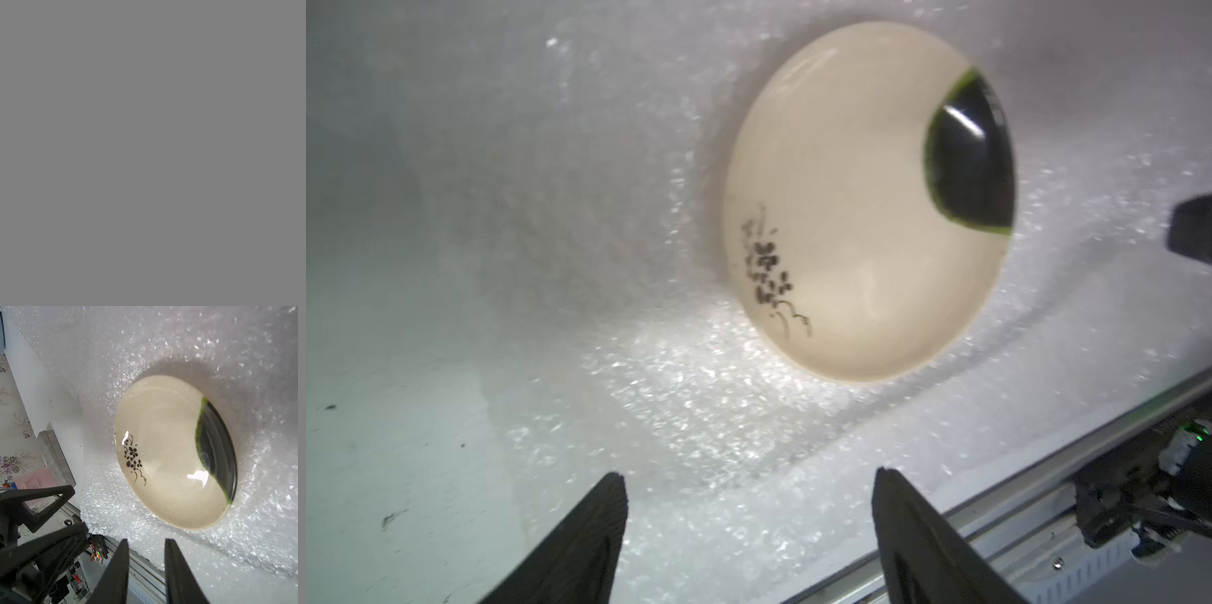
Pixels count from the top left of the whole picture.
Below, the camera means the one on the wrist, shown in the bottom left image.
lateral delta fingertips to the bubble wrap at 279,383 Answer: 8.4 centimeters right to line up with the bubble wrap at 279,383.
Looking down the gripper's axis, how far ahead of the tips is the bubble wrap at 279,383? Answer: Roughly 5.1 centimeters ahead of the tips.
